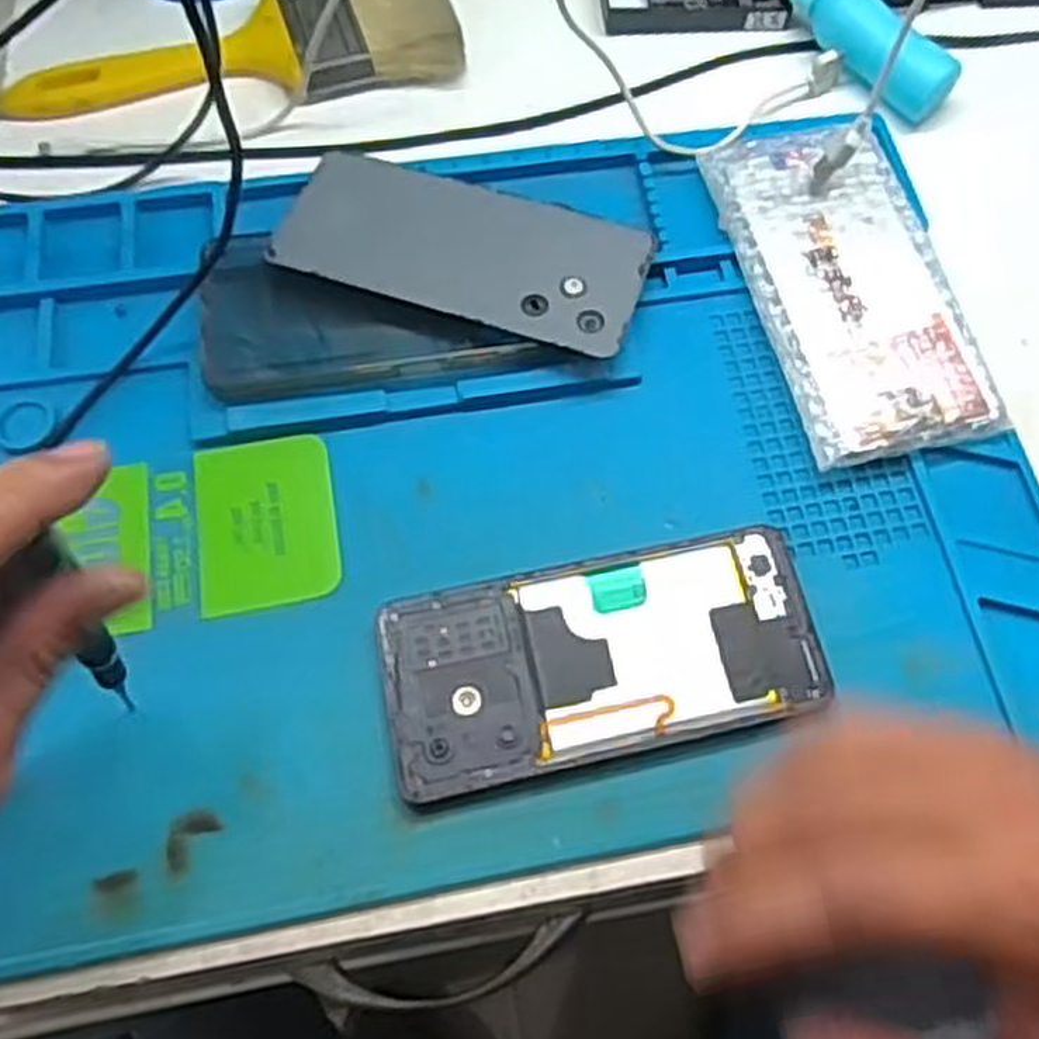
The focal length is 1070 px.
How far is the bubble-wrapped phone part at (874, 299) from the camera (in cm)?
48.1
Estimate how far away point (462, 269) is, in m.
0.47
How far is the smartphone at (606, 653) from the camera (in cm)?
40.2
